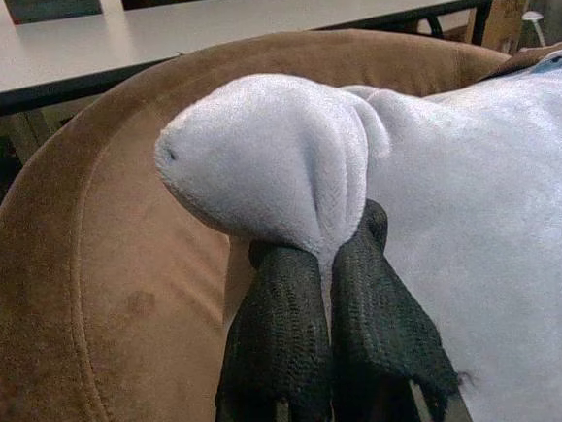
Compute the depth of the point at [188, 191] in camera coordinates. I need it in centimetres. about 7.9 cm
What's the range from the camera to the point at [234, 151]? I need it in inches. about 3.0 in
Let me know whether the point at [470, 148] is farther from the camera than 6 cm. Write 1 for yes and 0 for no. 1
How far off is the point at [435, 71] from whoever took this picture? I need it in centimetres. about 58.3 cm
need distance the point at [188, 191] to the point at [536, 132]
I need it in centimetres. about 12.6 cm
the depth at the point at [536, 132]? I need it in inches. about 5.4 in
